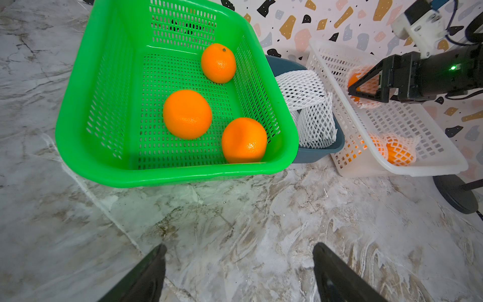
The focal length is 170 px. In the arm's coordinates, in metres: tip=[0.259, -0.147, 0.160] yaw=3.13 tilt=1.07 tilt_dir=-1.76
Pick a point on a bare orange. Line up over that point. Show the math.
Bare orange: at (218, 63)
Spot straight below the gripper: (202, 263)
Offset right in the picture ~ -0.013 m, ignoring height (the point only appears right of the landing spot because of the viewpoint)
Offset up in the picture ~ 0.317 m
Picture right, in the arm's axes = (cos(yaw), sin(yaw)) = (cos(3.13), sin(3.13)) = (-1.000, 0.012)
Picture up, in the arm's axes = (-sin(yaw), cos(yaw)) = (-0.012, -1.000)
Move = offset right * picture right + offset up * picture up = -0.013 * (-1.000, 0.012) + 0.317 * (-0.012, -1.000) = (0.009, -0.317) m
Goal = tip + move = (0.259, -0.147) + (0.009, -0.317) = (0.268, -0.464) m
Distance to move = sqrt(0.009**2 + (-0.317)**2) = 0.317 m
Lined up before moving (within 0.02 m)? 0.317 >= 0.02, so no
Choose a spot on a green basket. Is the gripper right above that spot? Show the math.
Green basket: at (146, 39)
Spot straight below the gripper: (202, 263)
Offset right in the picture ~ -0.160 m
Offset up in the picture ~ 0.367 m
Picture right, in the arm's axes = (cos(yaw), sin(yaw)) = (cos(3.13), sin(3.13)) = (-1.000, 0.012)
Picture up, in the arm's axes = (-sin(yaw), cos(yaw)) = (-0.012, -1.000)
Move = offset right * picture right + offset up * picture up = -0.160 * (-1.000, 0.012) + 0.367 * (-0.012, -1.000) = (0.156, -0.369) m
Goal = tip + move = (0.259, -0.147) + (0.156, -0.369) = (0.415, -0.516) m
Distance to move = sqrt(0.156**2 + (-0.369)**2) = 0.401 m
Lined up (within 0.02 m)? 0.401 >= 0.02, so no
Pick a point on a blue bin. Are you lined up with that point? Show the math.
Blue bin: at (280, 65)
Spot straight below the gripper: (202, 263)
Offset right in the picture ~ 0.129 m
Offset up in the picture ~ 0.371 m
Picture right, in the arm's axes = (cos(yaw), sin(yaw)) = (cos(3.13), sin(3.13)) = (-1.000, 0.012)
Picture up, in the arm's axes = (-sin(yaw), cos(yaw)) = (-0.012, -1.000)
Move = offset right * picture right + offset up * picture up = 0.129 * (-1.000, 0.012) + 0.371 * (-0.012, -1.000) = (-0.133, -0.369) m
Goal = tip + move = (0.259, -0.147) + (-0.133, -0.369) = (0.126, -0.516) m
Distance to move = sqrt((-0.133)**2 + (-0.369)**2) = 0.392 m
Lined up (within 0.02 m)? 0.392 >= 0.02, so no
